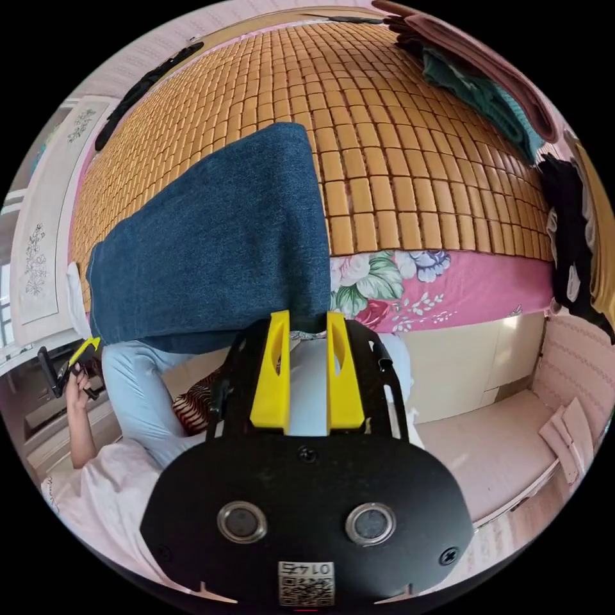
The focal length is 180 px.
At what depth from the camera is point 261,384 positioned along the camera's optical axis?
0.236ft

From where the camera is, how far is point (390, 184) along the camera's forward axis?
160mm

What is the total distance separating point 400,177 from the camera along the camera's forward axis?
155 mm

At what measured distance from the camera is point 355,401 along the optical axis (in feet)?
0.211

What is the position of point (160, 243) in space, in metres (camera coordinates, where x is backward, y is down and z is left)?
(-0.192, -0.098, 0.211)

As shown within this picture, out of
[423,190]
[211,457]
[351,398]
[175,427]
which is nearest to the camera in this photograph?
[211,457]

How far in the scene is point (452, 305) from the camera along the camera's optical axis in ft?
0.605

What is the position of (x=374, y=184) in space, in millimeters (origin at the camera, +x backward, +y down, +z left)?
(-162, -142, -75)

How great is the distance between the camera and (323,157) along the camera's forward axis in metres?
0.164

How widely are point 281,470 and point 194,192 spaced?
10.59 inches

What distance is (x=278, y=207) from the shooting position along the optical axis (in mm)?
153

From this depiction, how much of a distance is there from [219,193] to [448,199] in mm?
269

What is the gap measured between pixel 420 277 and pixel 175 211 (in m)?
0.323

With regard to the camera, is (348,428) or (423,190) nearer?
(348,428)

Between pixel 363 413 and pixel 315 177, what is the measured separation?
200mm

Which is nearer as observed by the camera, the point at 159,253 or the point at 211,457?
the point at 211,457

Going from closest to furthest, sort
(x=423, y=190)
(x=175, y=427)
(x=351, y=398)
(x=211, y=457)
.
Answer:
1. (x=211, y=457)
2. (x=351, y=398)
3. (x=423, y=190)
4. (x=175, y=427)

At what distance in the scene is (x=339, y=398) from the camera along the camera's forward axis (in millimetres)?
66

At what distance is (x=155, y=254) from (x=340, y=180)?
0.885ft

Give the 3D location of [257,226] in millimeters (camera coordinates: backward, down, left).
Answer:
(-162, -85, 50)

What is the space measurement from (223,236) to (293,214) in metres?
0.082

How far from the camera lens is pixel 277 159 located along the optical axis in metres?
0.138

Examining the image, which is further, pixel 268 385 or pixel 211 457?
pixel 268 385
